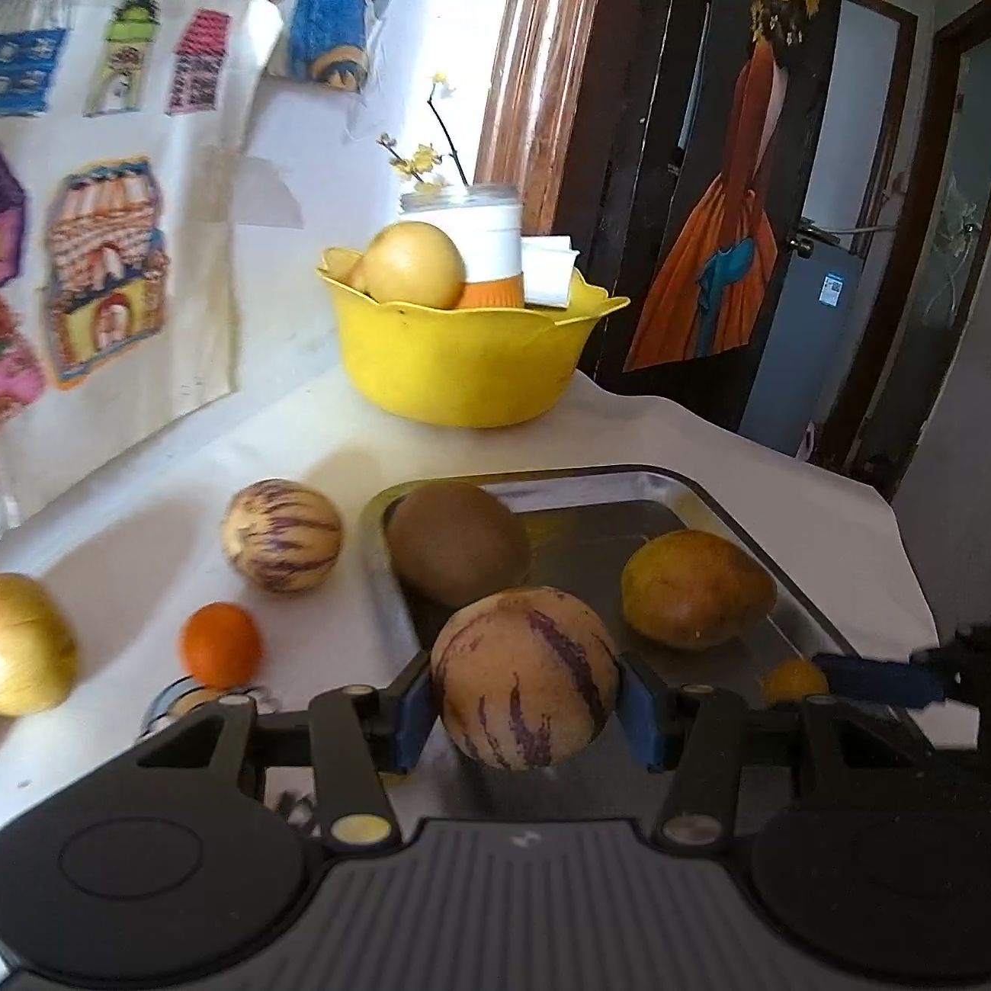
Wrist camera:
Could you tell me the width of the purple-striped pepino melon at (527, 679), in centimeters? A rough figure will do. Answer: 4 centimeters
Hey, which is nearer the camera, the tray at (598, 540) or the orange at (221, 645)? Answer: the orange
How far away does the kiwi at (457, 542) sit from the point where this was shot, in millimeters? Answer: 225 millimeters
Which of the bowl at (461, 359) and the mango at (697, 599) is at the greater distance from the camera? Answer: the bowl
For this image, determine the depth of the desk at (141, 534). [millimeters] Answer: 240 millimeters
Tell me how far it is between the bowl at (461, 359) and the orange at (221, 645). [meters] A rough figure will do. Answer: 0.21 meters
